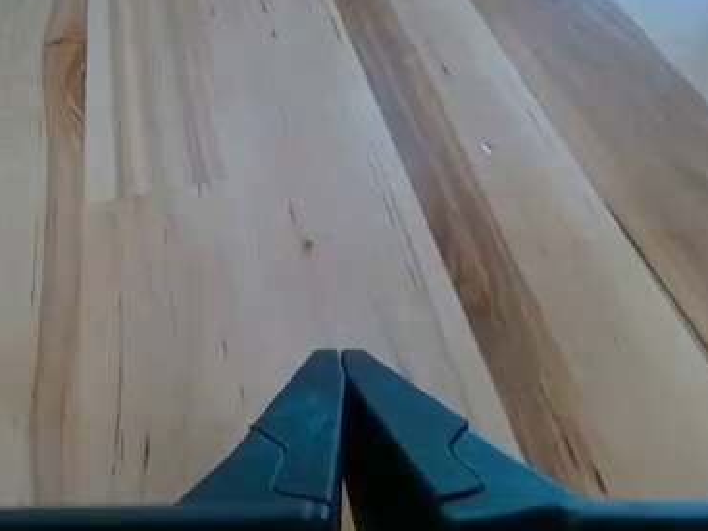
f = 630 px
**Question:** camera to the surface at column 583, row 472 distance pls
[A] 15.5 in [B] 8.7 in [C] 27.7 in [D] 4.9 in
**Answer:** [D] 4.9 in

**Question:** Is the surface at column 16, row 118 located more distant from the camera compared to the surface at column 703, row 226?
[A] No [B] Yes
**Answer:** [B] Yes

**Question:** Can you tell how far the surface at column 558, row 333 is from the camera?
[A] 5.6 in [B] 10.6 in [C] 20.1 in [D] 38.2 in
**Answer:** [A] 5.6 in

